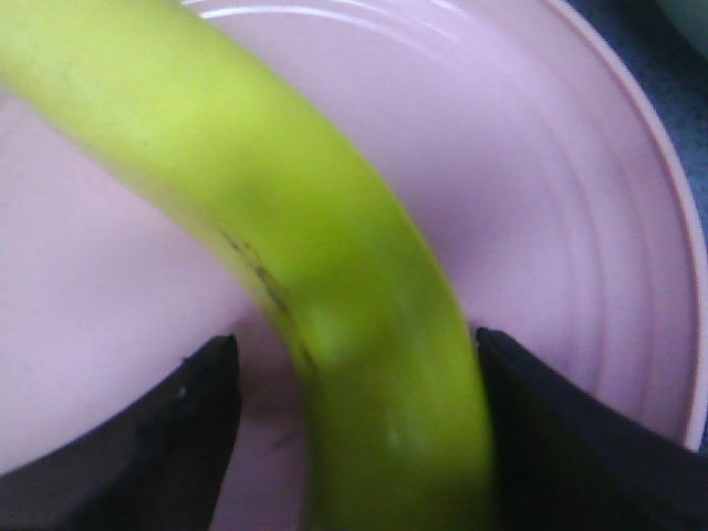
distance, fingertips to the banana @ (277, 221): 43 mm
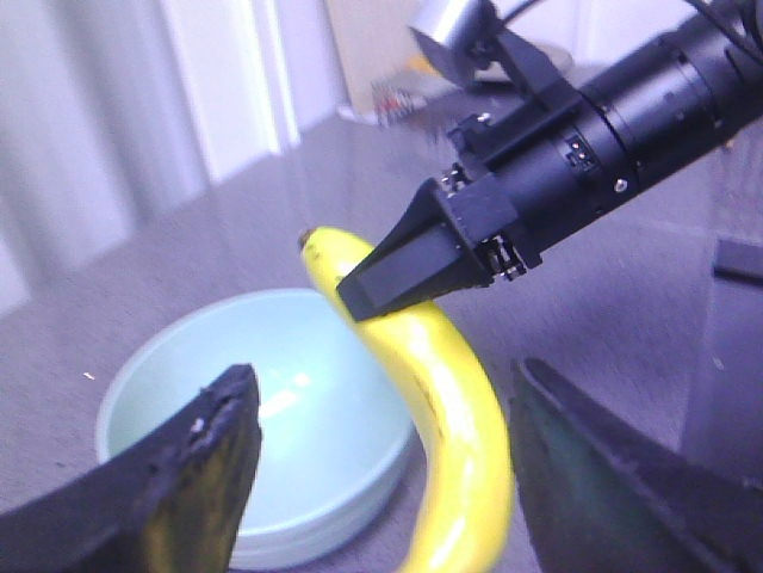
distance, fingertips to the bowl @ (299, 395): 353 mm
